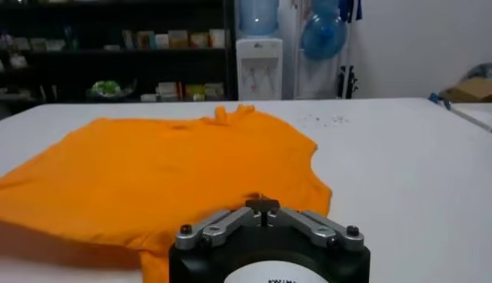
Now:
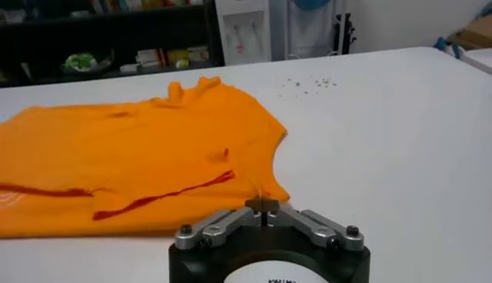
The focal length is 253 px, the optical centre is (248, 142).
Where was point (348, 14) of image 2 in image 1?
[351, 67]
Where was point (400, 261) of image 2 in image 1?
[404, 238]
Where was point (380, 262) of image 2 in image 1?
[390, 239]
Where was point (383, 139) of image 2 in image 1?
[388, 163]
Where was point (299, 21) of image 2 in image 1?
[307, 68]
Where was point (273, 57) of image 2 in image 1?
[283, 97]
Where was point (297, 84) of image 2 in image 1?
[317, 119]
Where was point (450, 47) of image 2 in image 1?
[442, 101]
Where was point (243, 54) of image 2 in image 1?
[256, 93]
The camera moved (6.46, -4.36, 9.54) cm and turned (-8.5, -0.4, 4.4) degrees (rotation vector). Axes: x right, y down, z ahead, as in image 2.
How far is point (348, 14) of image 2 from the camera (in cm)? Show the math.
Match in image 1: (351, 67)
Lens distortion: small
With the camera's turn undone = (351, 67) rotated by (8.5, 0.4, -4.4) degrees = (351, 15)
Parallax in x = 351 − 348 = 3 px, too small to triangulate
Estimated depth ≈ 167.0 cm
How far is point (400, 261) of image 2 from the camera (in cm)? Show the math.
Match in image 1: (404, 238)
Lens distortion: small
With the camera's turn undone = (404, 238) rotated by (8.5, 0.4, -4.4) degrees = (405, 186)
Parallax in y = 186 − 261 = -75 px
Pixels from centre = 186 − 142 = 44 px
Depth = (focal length × move down − pixels from centre × move ahead) ÷ parallax = (253 × (-4.36) − 44 × 9.54) ÷ (-75) = (-1103.08 − 419.76) ÷ (-75) = -1522.84 ÷ (-75) = 20.3 cm
